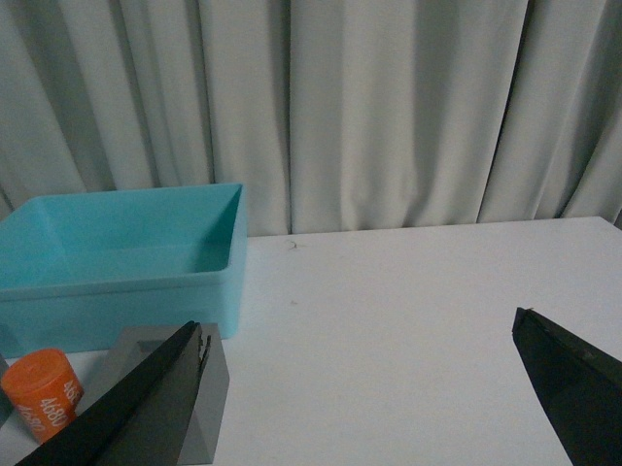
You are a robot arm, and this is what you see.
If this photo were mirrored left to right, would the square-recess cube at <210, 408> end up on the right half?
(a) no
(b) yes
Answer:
(b)
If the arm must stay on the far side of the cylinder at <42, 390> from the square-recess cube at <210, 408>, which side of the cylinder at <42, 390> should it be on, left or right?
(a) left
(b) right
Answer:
(a)
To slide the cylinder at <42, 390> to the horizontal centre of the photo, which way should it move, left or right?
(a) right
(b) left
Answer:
(a)
